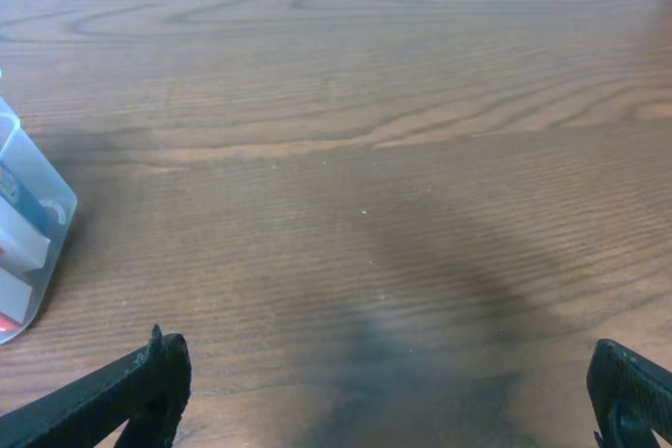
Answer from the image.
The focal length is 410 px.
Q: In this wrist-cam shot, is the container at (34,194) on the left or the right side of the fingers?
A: Relative to my fingers, the container is on my left.
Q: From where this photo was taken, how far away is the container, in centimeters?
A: The camera sees the container at a depth of 23.7 centimeters.
